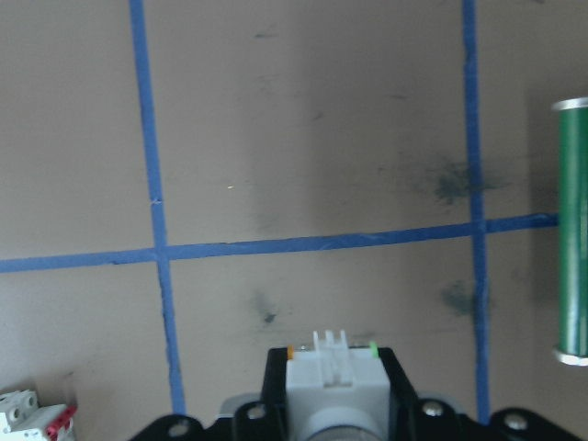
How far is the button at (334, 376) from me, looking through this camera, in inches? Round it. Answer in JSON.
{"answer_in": 5}
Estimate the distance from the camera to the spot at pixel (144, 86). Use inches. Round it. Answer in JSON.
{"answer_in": 12}
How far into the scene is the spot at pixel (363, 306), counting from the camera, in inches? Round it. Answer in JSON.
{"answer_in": 13}
